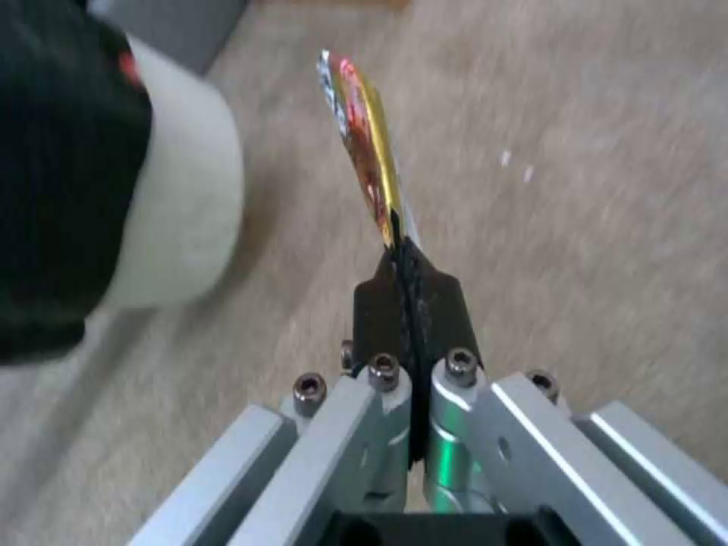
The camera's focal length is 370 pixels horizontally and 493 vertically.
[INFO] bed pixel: no bed visible
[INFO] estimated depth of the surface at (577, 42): 42.9cm
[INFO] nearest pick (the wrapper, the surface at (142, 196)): the wrapper
